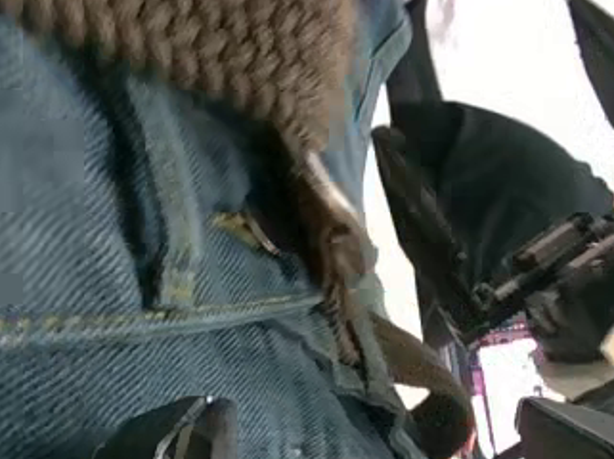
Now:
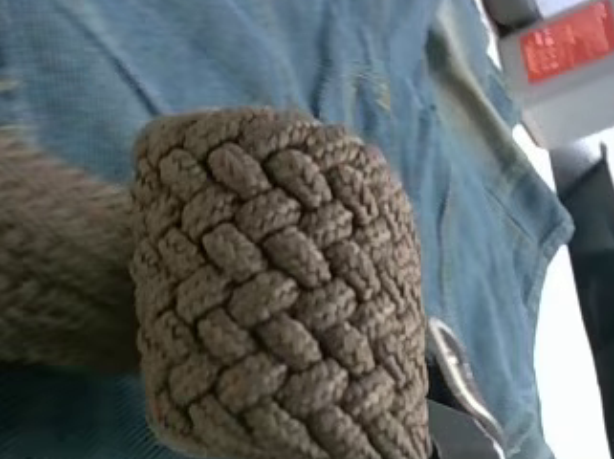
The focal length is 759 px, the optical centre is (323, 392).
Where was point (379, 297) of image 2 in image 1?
moved
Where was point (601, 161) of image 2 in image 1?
out of view
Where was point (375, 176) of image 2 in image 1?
moved
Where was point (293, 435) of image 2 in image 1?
moved
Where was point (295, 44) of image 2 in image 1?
out of view
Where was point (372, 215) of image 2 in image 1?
moved
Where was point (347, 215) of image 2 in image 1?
moved
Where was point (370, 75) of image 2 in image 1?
out of view
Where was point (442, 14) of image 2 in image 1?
out of view
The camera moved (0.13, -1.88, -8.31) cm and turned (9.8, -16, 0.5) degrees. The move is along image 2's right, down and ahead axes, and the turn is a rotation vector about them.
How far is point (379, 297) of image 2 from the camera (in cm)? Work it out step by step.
In image 1: it moved, so can't triangulate
Depth ≈ 7.2 cm
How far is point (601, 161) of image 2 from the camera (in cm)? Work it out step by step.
In image 1: out of view, so can't triangulate
Depth ≈ 99.4 cm
